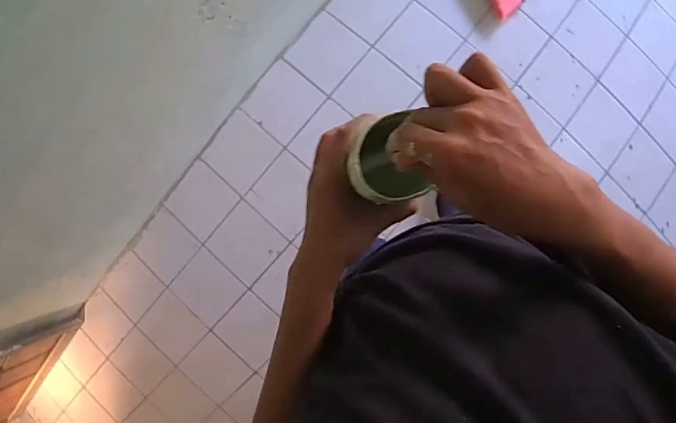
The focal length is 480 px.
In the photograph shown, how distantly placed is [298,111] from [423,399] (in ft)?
4.339

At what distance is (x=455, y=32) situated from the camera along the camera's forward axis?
1.418 meters

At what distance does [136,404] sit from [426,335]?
169.3cm

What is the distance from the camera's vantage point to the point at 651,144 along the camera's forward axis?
1340 mm

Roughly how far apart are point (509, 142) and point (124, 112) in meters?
1.271

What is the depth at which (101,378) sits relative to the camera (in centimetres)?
164.2

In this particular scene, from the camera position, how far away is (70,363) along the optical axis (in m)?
1.660

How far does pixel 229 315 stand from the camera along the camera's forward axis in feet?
5.112

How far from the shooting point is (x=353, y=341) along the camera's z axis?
0.377 meters

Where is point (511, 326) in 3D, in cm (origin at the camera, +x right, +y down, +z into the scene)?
(11.6, 7.8, 29.7)

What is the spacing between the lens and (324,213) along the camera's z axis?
17.95 inches

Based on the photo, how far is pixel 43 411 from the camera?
5.613 feet

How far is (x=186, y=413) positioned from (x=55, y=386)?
0.641 metres

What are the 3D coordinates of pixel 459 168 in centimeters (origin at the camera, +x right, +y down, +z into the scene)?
(7.9, -2.6, 30.1)

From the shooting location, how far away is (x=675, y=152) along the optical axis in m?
1.337

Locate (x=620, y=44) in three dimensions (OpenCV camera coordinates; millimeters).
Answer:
(978, -530, 1340)
